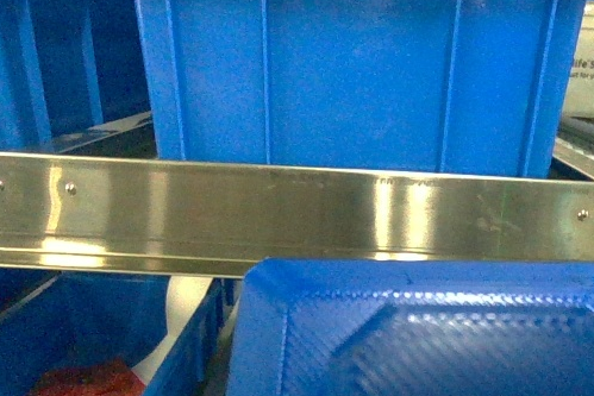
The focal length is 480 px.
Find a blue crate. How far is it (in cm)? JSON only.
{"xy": [291, 56], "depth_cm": 33.7}
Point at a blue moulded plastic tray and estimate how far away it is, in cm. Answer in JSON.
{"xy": [457, 389], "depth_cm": 6.5}
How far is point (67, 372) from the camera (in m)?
0.922
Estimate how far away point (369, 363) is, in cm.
6.5
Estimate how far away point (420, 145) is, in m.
0.363
